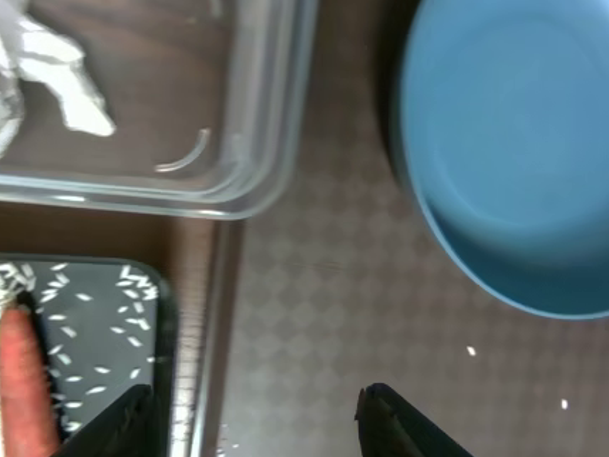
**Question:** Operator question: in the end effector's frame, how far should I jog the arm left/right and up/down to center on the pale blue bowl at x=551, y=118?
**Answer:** right 0.170 meters, then up 0.022 meters

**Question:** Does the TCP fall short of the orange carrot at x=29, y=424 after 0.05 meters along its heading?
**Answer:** yes

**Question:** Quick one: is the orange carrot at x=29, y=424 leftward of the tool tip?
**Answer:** yes

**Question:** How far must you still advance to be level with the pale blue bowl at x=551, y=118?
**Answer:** 0.198 meters

